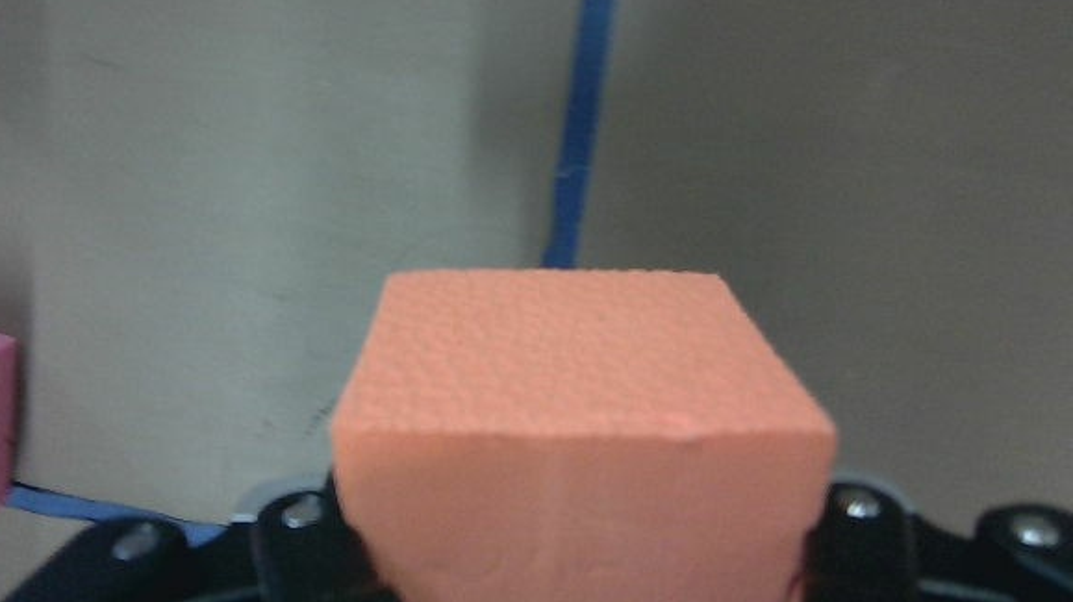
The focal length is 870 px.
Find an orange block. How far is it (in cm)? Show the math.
Position in the image: (584, 462)
Edges: (336, 465), (829, 465)
Apparent span = 829 - 336 = 493 px
Actual span ≈ 5.8 cm
Depth = focal length × actual span / apparent span = 870 × 5.8 / 493 = 10.2 cm
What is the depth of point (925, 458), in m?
0.276
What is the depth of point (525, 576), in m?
0.105
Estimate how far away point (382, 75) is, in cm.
25.6
